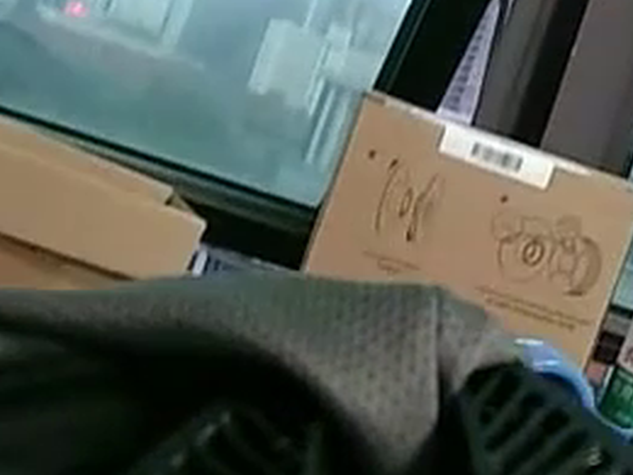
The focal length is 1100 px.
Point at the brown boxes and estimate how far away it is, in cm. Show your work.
Location: (466, 218)
Opposite edges: (333, 179), (618, 278)
Apparent size = sqrt((618 - 333)**2 + (278 - 179)**2) = 302 px
Real size ~ 18.6 cm
Depth = focal length * real size / apparent size = 1100 * 18.6 / 302 = 67.7 cm
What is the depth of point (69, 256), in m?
0.597
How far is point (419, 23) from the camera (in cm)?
85.3
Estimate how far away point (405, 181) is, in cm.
66.7
